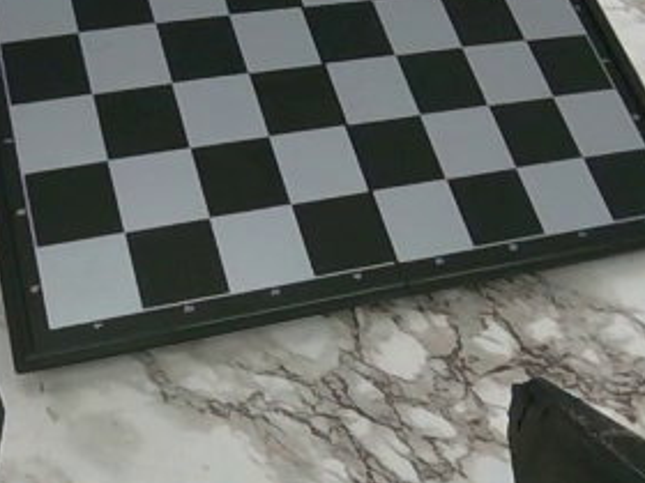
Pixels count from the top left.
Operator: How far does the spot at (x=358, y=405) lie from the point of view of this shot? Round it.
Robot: 14 inches.
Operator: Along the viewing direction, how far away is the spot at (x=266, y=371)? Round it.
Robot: 14 inches.
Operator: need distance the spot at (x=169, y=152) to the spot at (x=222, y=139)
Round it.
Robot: 1 inch.
